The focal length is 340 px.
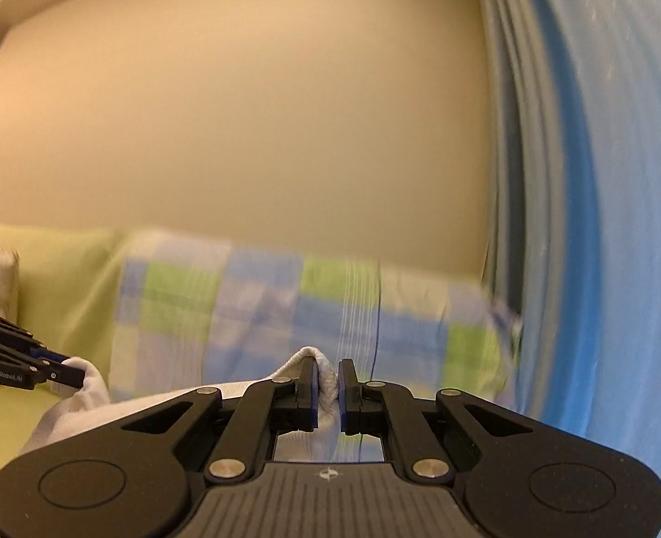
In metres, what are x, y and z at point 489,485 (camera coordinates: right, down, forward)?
(0.028, 0.038, 0.047)

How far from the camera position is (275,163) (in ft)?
3.11

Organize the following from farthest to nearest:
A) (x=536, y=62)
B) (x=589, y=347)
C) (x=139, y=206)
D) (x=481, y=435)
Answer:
(x=139, y=206) > (x=536, y=62) > (x=589, y=347) > (x=481, y=435)

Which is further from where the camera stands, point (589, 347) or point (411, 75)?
point (411, 75)

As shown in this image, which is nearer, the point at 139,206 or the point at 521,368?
the point at 521,368

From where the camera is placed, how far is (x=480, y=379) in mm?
631

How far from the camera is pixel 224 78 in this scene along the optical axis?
0.96m

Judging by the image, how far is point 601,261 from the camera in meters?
0.48

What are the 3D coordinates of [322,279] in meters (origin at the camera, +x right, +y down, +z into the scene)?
(-0.016, 0.022, 0.705)

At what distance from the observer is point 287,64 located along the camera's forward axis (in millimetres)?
973

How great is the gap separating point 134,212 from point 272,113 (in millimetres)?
516

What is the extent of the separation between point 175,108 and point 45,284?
0.67 meters

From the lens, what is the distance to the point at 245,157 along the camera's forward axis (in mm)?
948

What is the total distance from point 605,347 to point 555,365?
5.08 inches

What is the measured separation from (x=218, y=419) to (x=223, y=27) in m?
1.34

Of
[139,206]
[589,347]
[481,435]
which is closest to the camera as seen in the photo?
[481,435]

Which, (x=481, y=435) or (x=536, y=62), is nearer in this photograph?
(x=481, y=435)

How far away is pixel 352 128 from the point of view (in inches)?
37.77

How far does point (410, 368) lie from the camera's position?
643 millimetres

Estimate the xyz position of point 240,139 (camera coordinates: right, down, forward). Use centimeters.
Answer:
(-26.6, -38.8, 95.1)

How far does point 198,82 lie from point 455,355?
1097 mm

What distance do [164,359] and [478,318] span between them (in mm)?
655

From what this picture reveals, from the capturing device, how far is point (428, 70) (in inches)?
38.51
